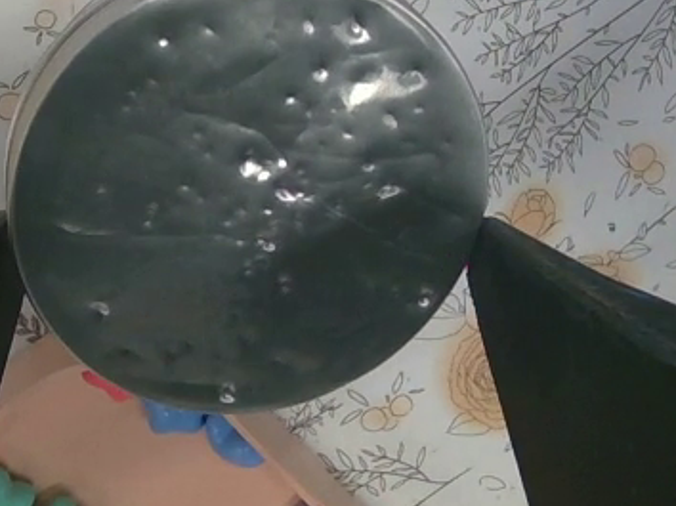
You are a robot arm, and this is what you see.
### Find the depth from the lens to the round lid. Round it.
Approximately 13 centimetres.

